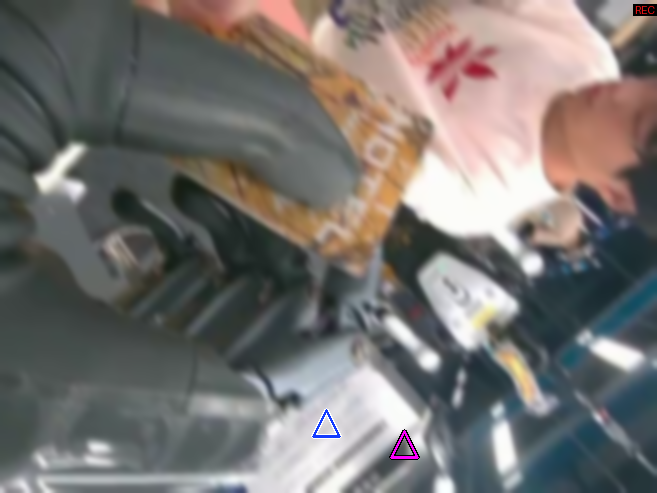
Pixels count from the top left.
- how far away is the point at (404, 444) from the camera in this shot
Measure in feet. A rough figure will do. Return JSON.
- {"answer_ft": 23}
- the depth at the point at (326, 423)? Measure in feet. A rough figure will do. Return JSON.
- {"answer_ft": 24}
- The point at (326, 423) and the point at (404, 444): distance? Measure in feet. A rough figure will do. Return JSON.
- {"answer_ft": 4}
